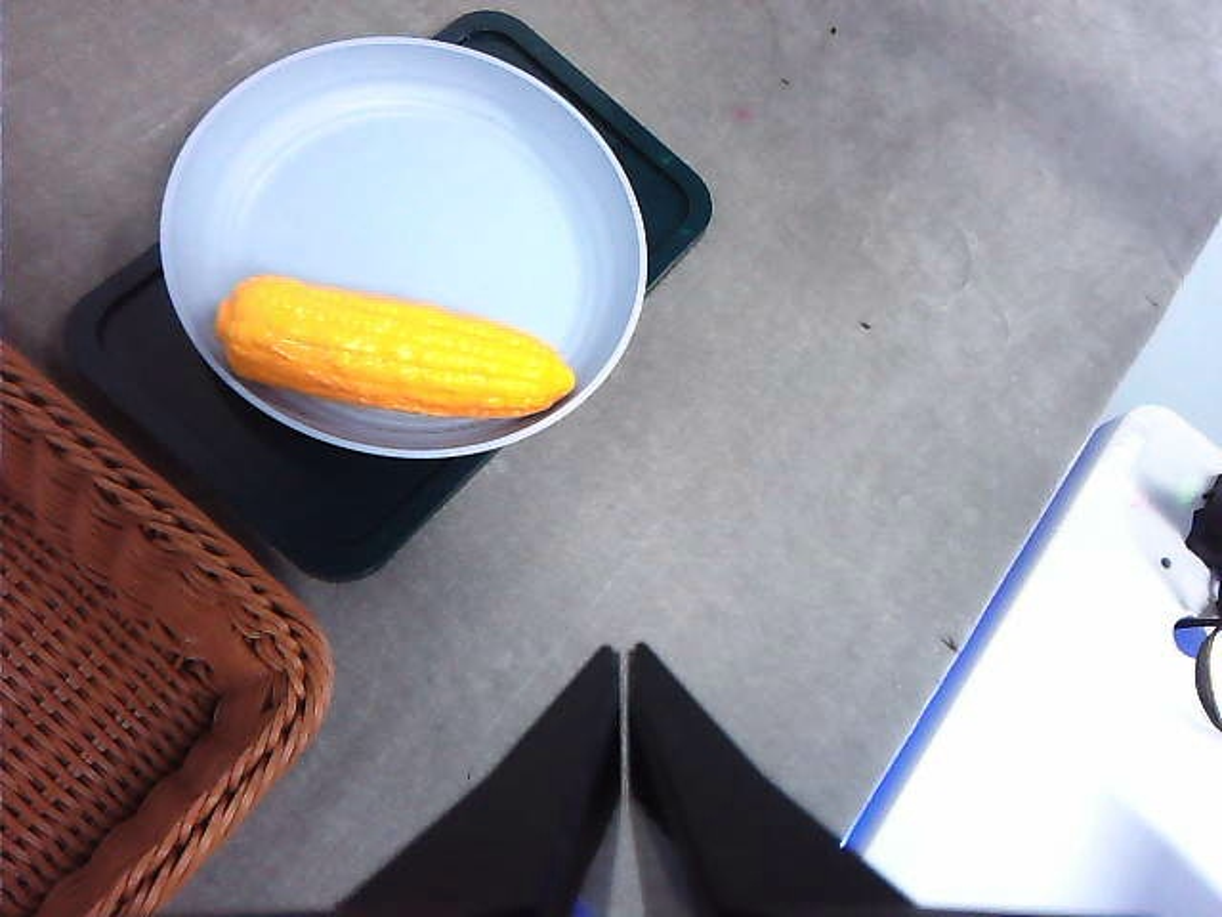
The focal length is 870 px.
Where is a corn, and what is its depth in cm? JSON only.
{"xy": [358, 348], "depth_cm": 33.6}
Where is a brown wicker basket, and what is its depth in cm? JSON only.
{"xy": [167, 673], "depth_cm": 32.4}
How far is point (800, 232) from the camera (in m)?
0.47
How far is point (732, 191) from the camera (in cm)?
46.4
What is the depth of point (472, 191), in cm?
42.3
